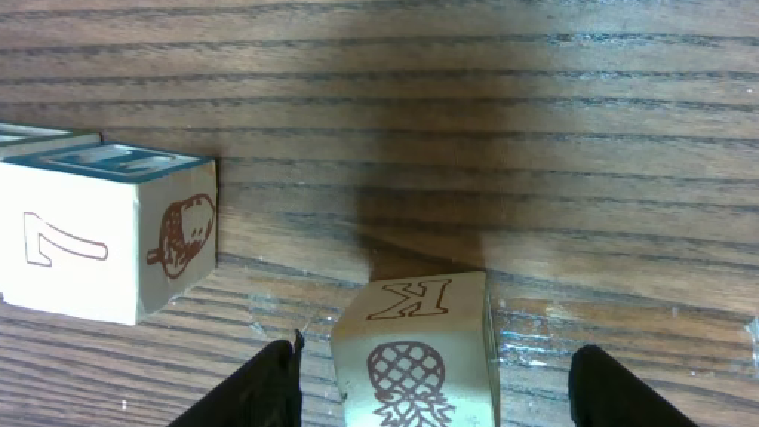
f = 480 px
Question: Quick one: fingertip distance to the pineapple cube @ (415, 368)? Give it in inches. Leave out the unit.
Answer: 0.3

